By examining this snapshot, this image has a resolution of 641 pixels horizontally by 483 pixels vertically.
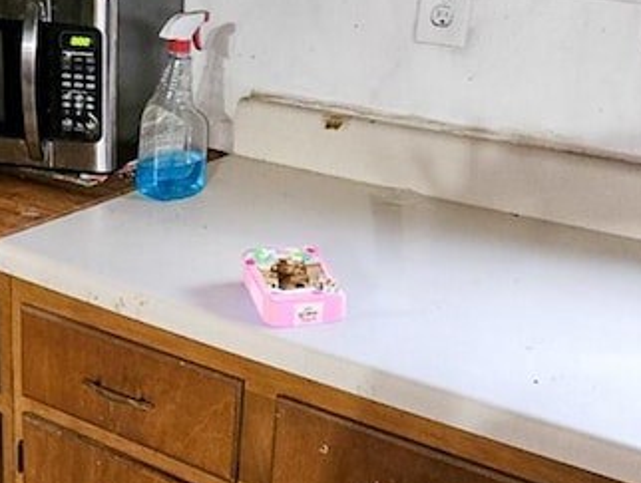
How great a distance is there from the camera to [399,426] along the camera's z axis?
1085 mm

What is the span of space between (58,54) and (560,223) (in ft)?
2.59

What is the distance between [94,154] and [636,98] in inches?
31.6

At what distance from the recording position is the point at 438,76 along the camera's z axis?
158 centimetres

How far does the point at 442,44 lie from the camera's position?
5.13 feet

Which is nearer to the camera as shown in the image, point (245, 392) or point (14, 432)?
point (245, 392)

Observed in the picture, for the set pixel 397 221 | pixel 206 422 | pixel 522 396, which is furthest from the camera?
pixel 397 221

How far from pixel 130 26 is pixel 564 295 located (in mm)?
746

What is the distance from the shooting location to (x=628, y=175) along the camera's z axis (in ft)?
4.76

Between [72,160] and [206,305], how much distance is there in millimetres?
435

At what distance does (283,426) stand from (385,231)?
0.39m

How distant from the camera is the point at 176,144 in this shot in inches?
60.4

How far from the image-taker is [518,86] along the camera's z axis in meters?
1.53

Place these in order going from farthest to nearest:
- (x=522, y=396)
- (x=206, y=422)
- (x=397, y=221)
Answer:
(x=397, y=221) → (x=206, y=422) → (x=522, y=396)

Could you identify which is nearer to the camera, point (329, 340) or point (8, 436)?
point (329, 340)

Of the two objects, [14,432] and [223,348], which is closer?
[223,348]

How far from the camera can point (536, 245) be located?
1424 millimetres

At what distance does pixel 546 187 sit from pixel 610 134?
0.40 feet

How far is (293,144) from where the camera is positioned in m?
1.69

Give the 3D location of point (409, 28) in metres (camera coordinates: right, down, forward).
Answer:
(0.14, -0.34, 1.58)

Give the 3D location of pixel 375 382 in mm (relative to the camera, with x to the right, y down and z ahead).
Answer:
(57, 149, 1060)

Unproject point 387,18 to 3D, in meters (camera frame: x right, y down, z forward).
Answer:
(0.11, -0.36, 1.60)

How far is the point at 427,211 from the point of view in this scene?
5.02 ft
